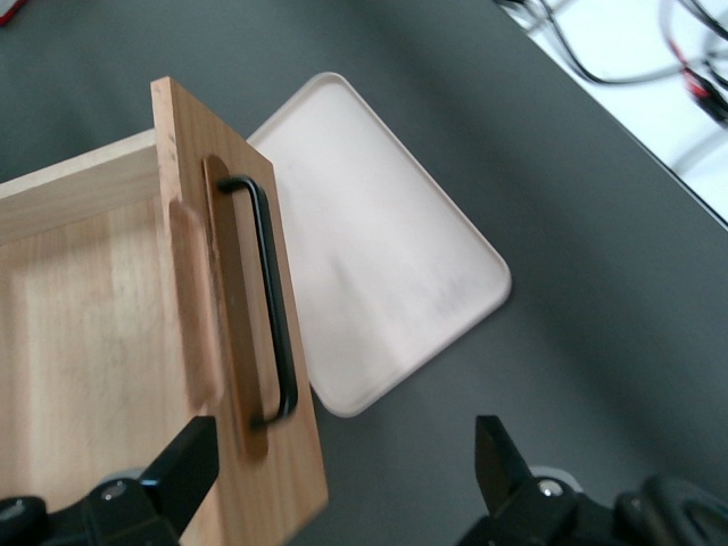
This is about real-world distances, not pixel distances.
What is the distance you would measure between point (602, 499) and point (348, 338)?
0.317 meters

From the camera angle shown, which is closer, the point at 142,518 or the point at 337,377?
the point at 142,518

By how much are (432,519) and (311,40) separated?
0.634m

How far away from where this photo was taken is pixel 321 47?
606 mm

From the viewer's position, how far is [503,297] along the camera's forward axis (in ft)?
1.604

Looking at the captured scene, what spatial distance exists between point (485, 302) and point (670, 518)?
41.7 cm

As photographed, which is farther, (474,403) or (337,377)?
(337,377)

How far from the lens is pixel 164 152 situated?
25.5cm

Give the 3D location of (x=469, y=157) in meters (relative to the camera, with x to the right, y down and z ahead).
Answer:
(0.119, -0.139, 0.524)

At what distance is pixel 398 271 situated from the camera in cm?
53.1

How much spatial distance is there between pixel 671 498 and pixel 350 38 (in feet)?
2.068

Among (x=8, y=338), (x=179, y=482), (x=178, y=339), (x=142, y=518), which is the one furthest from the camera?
(x=8, y=338)

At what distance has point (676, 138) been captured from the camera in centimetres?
46.5

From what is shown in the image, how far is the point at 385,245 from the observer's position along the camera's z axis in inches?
21.28

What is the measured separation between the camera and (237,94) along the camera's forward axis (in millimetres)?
639

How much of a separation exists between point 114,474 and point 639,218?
54.5cm

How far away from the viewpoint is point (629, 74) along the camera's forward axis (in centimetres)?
48.9

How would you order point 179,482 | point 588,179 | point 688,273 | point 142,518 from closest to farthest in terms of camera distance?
1. point 142,518
2. point 179,482
3. point 688,273
4. point 588,179

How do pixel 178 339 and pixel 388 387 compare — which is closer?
pixel 178 339

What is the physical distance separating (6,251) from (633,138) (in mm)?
649

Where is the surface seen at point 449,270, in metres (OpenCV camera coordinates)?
(0.094, -0.004, 0.513)

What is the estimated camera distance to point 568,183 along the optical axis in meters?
0.487

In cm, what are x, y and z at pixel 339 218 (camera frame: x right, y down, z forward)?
(-3.8, -7.0, 56.2)
